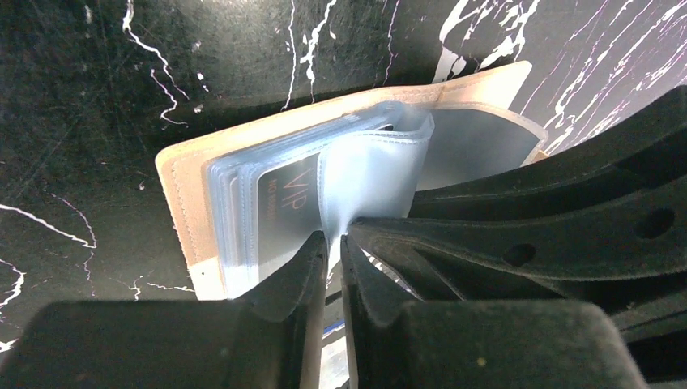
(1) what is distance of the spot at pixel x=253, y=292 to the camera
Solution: 84mm
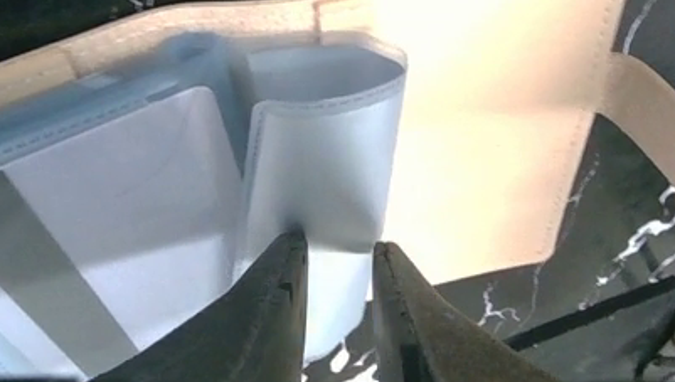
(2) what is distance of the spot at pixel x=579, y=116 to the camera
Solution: 170mm
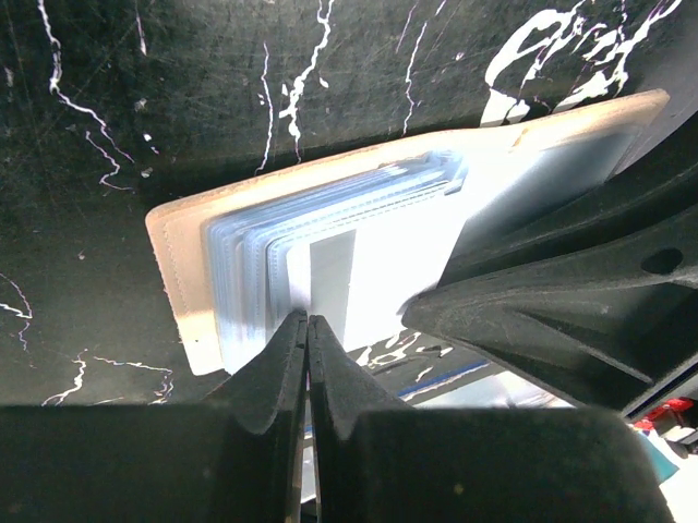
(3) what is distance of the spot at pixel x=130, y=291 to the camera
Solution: 125mm
